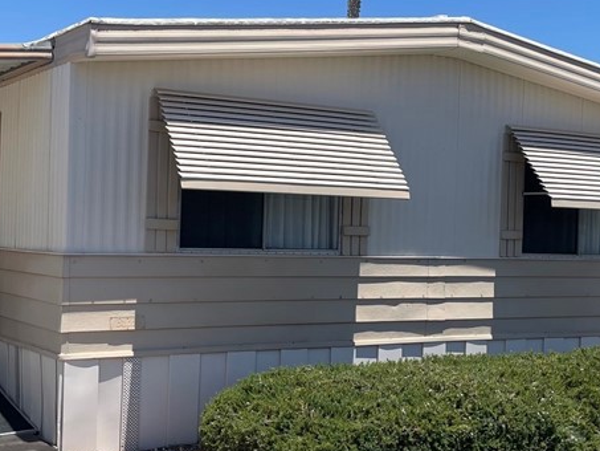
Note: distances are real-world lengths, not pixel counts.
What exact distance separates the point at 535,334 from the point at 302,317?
291 cm

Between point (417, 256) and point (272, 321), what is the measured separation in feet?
5.50

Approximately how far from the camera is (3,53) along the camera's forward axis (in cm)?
747

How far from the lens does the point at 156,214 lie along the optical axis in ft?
25.9

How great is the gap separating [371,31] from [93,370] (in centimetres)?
374

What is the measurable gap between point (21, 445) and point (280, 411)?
2264mm

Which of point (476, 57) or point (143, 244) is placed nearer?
point (143, 244)

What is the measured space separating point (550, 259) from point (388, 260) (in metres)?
2.14

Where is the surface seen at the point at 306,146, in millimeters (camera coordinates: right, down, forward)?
(55, -666, 8274)

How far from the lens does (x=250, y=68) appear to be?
8303 mm

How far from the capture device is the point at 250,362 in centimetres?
841

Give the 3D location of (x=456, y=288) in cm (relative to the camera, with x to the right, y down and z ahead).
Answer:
(153, 61, 962)

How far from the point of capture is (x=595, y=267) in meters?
10.7

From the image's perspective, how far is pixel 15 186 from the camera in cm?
845

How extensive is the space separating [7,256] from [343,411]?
3.55 m

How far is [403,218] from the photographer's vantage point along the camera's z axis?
30.3 feet

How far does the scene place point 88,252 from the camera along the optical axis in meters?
7.57

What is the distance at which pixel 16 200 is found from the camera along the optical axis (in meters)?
8.42

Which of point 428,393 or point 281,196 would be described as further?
point 281,196

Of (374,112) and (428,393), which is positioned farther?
(374,112)

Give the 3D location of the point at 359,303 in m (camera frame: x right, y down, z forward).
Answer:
(0.55, 0.71, 9.02)
